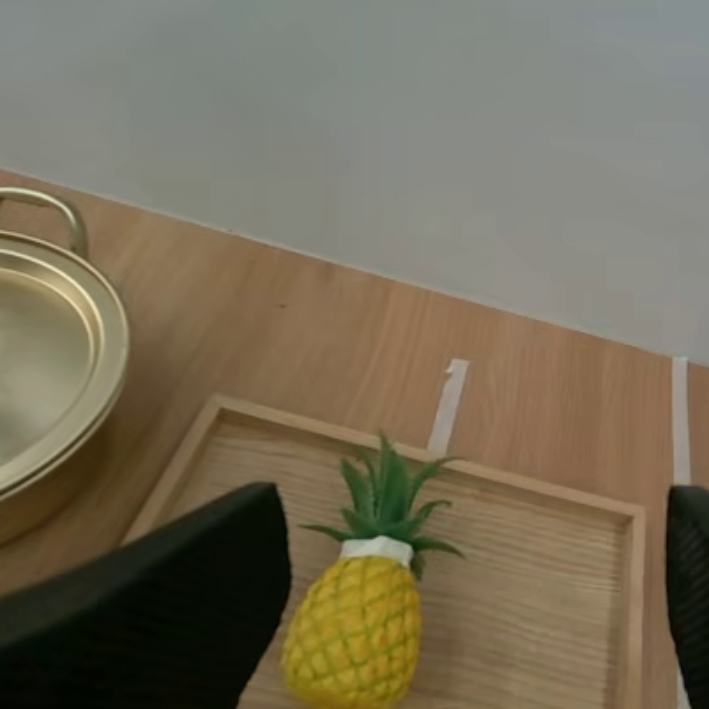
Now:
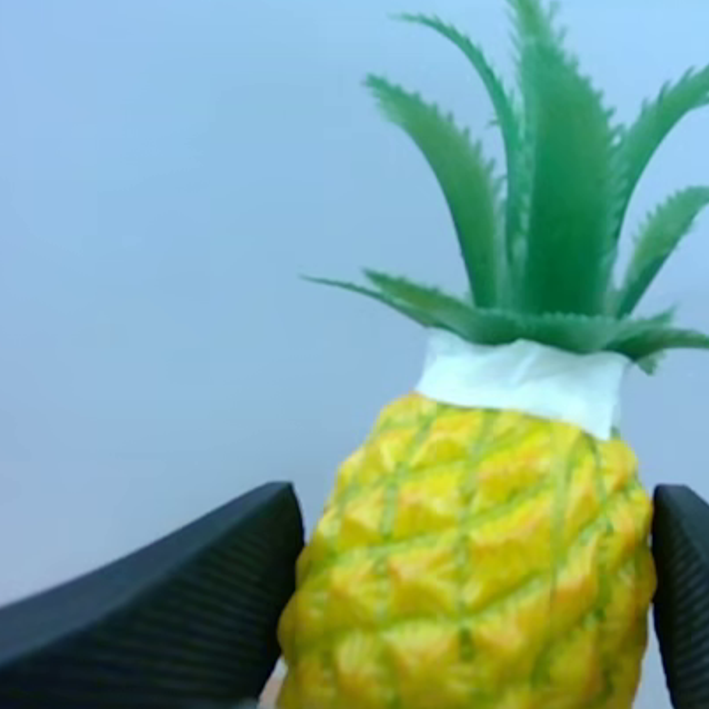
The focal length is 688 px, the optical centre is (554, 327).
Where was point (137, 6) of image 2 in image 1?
out of view
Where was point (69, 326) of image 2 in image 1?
out of view
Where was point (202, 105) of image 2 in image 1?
out of view
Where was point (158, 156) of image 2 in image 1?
out of view
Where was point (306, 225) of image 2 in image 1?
out of view
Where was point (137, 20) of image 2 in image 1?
out of view
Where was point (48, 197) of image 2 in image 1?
out of view
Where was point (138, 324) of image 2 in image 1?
out of view
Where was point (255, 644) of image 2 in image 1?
on the gripper
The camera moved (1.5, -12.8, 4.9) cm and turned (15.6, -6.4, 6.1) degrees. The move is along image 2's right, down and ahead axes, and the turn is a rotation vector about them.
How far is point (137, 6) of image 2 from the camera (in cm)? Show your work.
In image 1: out of view, so can't triangulate
Estimated depth ~ 25.4 cm
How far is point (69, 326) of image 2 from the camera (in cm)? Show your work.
In image 1: out of view, so can't triangulate
Estimated depth ~ 34.5 cm
